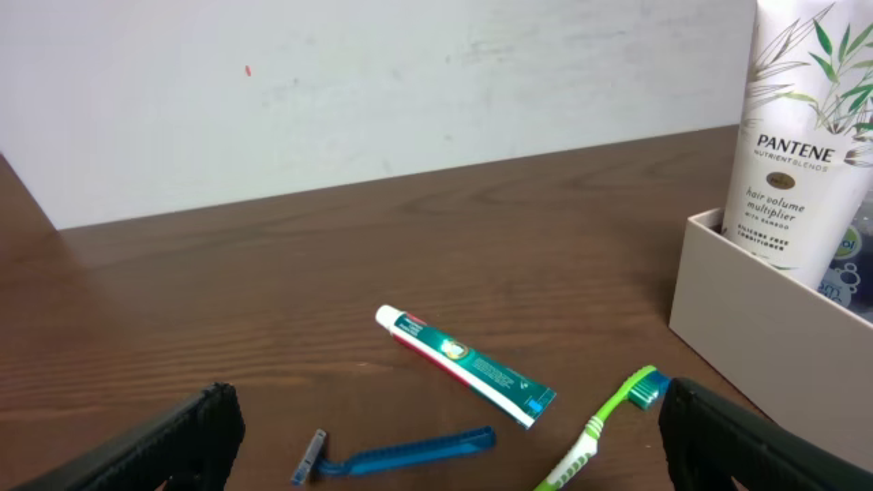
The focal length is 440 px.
Would a robot be mistaken if it reported that the toothpaste tube at x=520, y=396 appears left of the white Pantene tube at x=801, y=176 in the camera image?
Answer:
no
To separate the white Pantene tube at x=801, y=176 from the gripper, is it good advice to move the white Pantene tube at x=801, y=176 toward the camera image's left?
Answer:
no
Gripper shoves the toothpaste tube at x=520, y=396 sideways, camera view: which way does it go, left or right?
Answer:
right
A caption banner slides in from one edge of the photo. From which edge, top or bottom, must it come to cover the toothpaste tube at x=520, y=396 before the white Pantene tube at x=801, y=176?
Answer:
bottom
